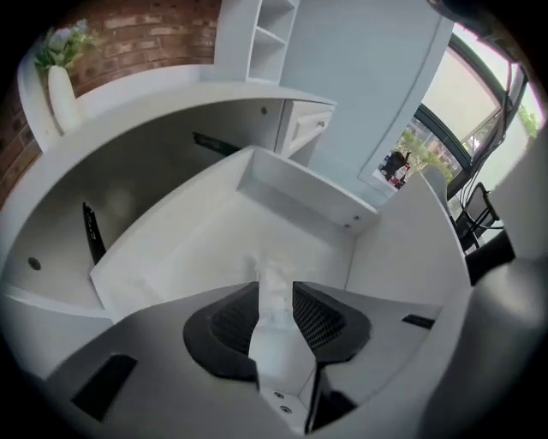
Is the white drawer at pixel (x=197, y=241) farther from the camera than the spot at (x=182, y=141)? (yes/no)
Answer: No.
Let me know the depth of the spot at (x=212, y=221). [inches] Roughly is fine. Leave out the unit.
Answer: 9
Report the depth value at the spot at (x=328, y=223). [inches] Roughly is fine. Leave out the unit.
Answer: 11
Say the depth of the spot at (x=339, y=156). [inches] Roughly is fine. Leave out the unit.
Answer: 36
